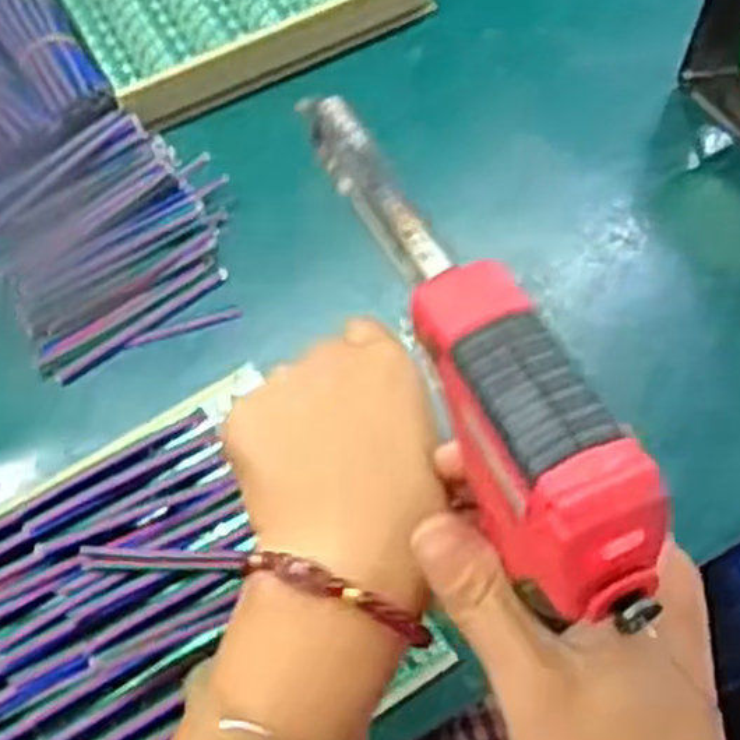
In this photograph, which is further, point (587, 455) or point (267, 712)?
point (267, 712)

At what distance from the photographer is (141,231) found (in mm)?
531

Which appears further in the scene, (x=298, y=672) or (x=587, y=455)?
(x=298, y=672)

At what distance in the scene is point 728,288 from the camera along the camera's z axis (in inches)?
21.23

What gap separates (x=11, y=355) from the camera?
1.666ft

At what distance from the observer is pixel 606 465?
0.828ft

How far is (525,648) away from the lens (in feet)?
1.001

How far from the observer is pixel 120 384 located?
0.513m

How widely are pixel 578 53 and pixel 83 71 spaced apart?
280mm

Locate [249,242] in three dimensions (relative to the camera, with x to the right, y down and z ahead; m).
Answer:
(-0.064, -0.066, 0.537)

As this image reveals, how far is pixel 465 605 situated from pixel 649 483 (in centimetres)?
8.1

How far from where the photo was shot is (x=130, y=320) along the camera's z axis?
51.9 cm

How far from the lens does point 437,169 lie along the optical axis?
55.9 centimetres

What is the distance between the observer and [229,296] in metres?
0.528

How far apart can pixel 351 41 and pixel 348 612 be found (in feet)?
1.225

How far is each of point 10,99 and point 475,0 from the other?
0.279 m

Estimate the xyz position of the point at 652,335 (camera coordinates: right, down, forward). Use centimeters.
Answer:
(13.1, -1.7, 51.3)

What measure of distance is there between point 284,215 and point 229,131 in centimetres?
6.3

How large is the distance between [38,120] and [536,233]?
0.270 metres

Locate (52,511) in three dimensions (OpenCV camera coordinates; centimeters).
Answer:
(-14.4, 6.4, 46.5)
